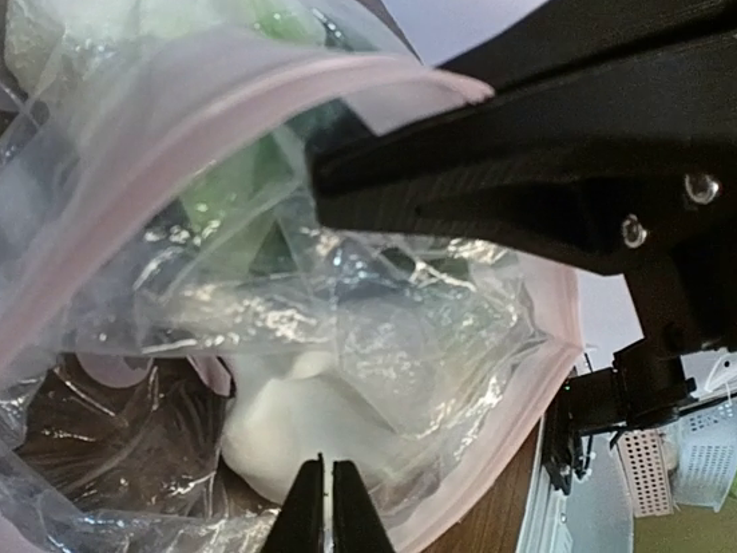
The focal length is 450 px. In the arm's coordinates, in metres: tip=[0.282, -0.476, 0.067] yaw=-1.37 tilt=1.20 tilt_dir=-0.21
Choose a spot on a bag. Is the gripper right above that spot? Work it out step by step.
Bag: pixel (86, 409)
Spot straight below the gripper: (198, 481)
Gap right in the image ≈ -0.041 m
Gap up in the image ≈ 0.014 m
Image right, in the arm's axes = (cos(yaw), sin(yaw)) = (cos(-1.37), sin(-1.37)) = (0.199, -0.980)
Image up, in the arm's axes = (-sin(yaw), cos(yaw)) = (0.980, 0.199)
Move = gap right × image right + gap up × image up = -0.041 × (0.199, -0.980) + 0.014 × (0.980, 0.199) = (0.006, 0.043) m
Goal = tip + move = (0.282, -0.476) + (0.006, 0.043) = (0.288, -0.433) m
Length of the move = √(0.006² + 0.043²) = 0.043 m
Lined up (within 0.02 m)? 0.043 ≥ 0.02, so no
